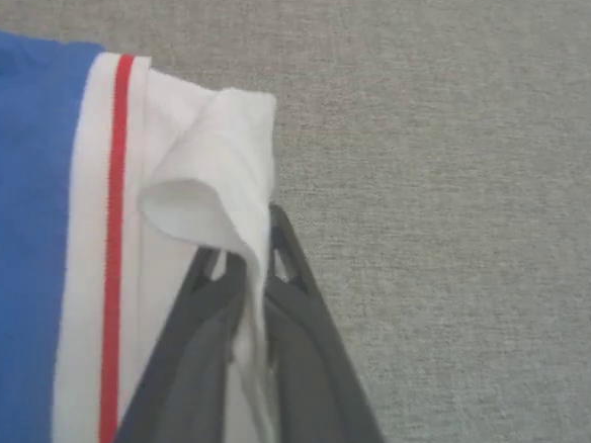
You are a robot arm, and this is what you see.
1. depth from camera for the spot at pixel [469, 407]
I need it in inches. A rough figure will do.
Around 6in
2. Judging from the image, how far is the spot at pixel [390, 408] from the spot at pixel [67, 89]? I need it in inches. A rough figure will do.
Around 5in
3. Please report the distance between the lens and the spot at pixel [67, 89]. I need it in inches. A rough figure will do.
Around 6in
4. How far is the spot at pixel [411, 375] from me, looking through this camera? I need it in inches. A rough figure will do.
Around 6in
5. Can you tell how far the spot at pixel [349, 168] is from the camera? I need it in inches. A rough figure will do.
Around 7in
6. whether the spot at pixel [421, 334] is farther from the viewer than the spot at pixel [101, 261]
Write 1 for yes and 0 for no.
1
